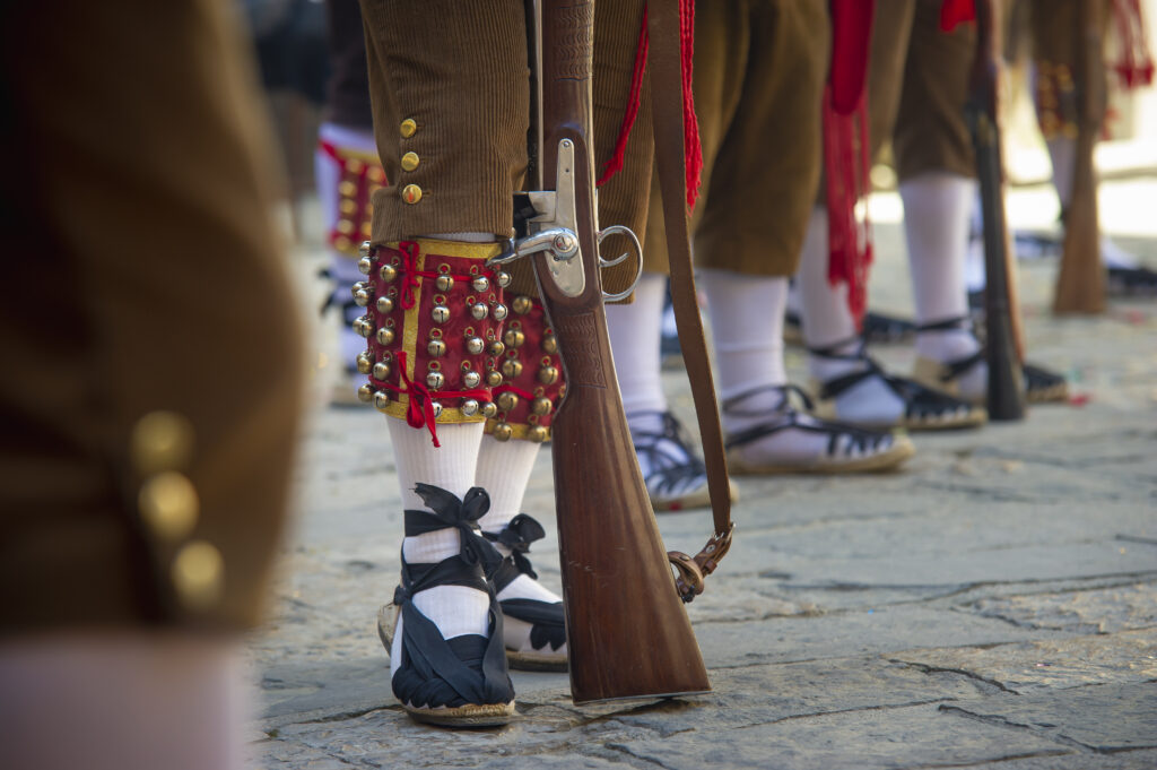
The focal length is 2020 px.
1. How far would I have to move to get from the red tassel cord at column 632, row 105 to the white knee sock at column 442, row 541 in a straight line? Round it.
Looks like 44 cm.
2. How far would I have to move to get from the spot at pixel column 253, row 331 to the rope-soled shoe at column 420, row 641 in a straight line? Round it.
Looks like 71 cm.
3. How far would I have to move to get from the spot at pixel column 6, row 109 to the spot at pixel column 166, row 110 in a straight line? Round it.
Looks like 7 cm.
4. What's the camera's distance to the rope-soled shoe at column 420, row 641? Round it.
Close to 166 cm.
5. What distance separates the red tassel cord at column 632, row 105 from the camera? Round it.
Somewhere near 183 cm.
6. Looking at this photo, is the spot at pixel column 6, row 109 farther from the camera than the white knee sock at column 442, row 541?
Nope
